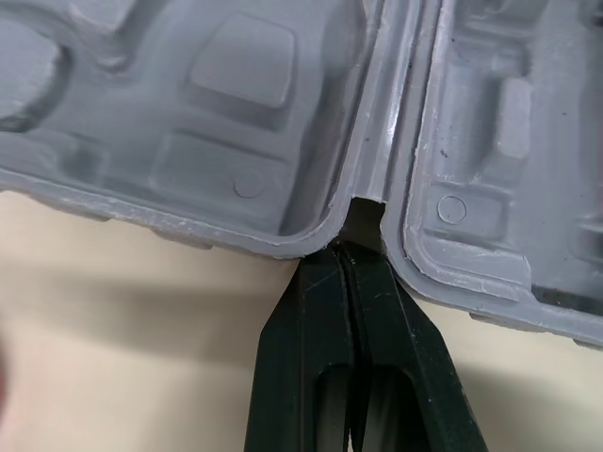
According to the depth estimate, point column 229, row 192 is 3.7 in from the camera.
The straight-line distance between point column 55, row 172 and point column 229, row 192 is 1.6 in.
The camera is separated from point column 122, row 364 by 3.7 in.
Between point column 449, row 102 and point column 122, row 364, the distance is 4.5 in.
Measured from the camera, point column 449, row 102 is 4.2 in away.
